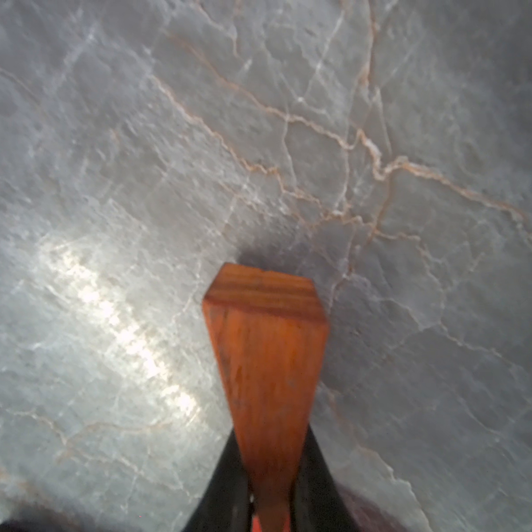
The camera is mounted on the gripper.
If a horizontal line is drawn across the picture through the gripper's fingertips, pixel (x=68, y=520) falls below it.
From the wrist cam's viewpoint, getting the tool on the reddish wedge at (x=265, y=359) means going up.
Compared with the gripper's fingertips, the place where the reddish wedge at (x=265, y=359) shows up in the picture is higher.
